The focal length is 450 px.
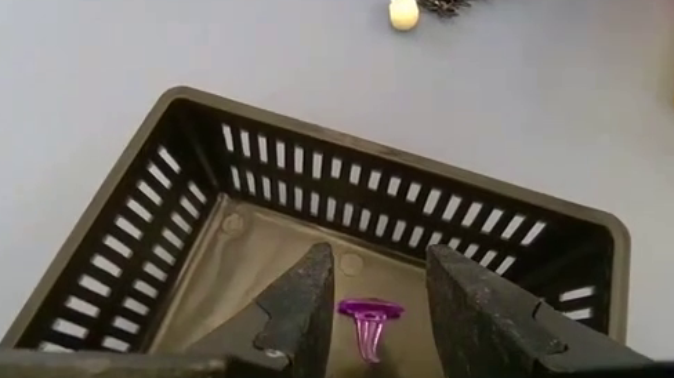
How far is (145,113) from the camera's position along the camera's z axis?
0.696 feet

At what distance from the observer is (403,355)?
0.540ft

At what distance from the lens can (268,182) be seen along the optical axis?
17.3 centimetres

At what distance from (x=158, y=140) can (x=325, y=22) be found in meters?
0.13

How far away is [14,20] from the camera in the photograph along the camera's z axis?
23.7 cm

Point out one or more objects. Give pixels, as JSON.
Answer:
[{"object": "black mesh basket", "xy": [294, 197]}]

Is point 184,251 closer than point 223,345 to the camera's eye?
No

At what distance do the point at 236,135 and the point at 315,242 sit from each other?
0.06m

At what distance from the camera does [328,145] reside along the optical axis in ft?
0.47

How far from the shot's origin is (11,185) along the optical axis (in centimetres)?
19.4

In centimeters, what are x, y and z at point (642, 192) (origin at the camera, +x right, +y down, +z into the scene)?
(13.5, 0.1, 19.9)

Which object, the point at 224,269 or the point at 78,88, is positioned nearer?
the point at 224,269

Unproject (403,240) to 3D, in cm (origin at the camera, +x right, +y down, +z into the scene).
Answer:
(2.5, 2.0, 17.1)

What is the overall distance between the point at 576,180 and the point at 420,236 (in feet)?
0.28

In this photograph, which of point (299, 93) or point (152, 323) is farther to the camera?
point (299, 93)

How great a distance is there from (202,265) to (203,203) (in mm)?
25

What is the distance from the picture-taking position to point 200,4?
244 mm

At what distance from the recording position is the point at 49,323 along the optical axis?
0.402 ft
